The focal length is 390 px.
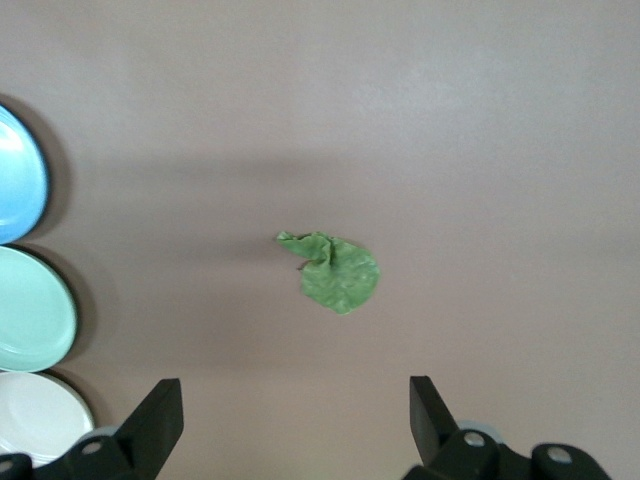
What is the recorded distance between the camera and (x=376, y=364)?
55.6 centimetres

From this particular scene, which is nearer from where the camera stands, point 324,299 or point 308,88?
point 308,88

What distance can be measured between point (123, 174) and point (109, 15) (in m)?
0.187

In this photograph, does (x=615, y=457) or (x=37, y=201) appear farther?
(x=615, y=457)

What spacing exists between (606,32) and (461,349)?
415mm

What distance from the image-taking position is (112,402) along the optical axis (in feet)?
1.999

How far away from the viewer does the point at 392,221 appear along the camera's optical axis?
0.497m

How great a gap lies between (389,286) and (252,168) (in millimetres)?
238

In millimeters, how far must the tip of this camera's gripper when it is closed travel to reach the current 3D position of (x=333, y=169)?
355

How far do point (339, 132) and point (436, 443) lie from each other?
0.406 m

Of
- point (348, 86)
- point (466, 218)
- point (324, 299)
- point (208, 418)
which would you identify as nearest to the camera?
point (348, 86)

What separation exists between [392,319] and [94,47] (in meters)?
0.512

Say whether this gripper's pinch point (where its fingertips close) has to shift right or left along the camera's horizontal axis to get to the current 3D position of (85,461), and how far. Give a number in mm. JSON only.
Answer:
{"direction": "left", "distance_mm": 50}

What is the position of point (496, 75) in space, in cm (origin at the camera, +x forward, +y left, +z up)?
(44.0, -19.9, 19.0)

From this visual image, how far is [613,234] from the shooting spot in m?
0.480

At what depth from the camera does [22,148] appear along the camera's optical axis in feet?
1.606

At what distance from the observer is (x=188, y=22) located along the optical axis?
449 millimetres

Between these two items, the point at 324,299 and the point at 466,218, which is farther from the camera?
the point at 324,299

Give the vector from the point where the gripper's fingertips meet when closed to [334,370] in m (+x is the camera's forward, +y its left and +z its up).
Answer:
(0.400, -0.028, -0.128)

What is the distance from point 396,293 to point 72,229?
1.496ft

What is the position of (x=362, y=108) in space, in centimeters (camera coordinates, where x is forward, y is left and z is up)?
(46.1, -4.8, 15.9)

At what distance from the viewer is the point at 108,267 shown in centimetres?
54.5

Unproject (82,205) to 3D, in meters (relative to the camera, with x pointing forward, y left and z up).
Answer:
(0.522, 0.327, 0.049)

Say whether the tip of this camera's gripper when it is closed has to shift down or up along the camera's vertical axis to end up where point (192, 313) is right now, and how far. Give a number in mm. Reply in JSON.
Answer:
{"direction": "down", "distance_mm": 44}

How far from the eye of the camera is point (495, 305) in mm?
518

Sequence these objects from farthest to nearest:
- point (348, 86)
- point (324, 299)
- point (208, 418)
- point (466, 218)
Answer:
1. point (208, 418)
2. point (324, 299)
3. point (466, 218)
4. point (348, 86)

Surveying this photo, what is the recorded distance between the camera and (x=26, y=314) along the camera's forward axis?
55.7 cm
